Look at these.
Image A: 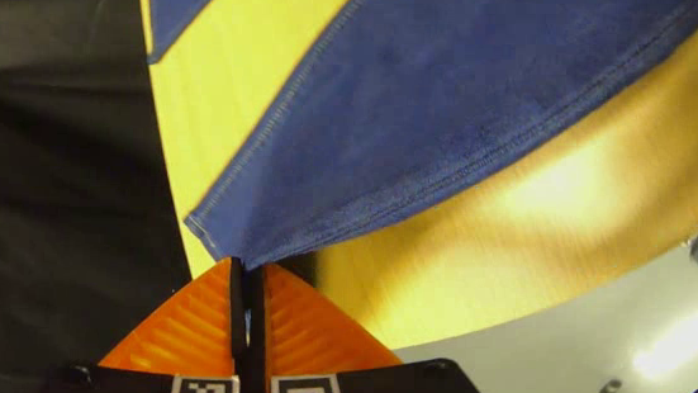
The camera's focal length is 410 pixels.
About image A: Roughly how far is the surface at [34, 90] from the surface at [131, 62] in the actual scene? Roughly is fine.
roughly 236 mm

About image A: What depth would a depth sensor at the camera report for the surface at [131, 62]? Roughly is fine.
roughly 735 mm

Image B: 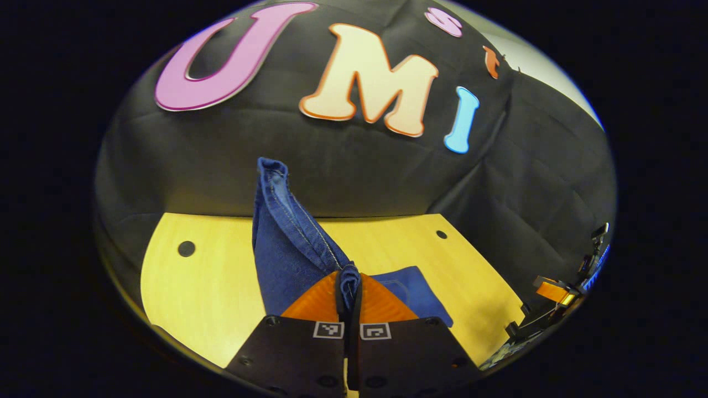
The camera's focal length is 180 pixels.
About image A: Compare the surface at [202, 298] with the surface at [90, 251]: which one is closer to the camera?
the surface at [202, 298]

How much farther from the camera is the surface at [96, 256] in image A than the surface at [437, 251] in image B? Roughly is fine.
112 mm

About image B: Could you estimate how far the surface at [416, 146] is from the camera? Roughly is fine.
roughly 451 mm

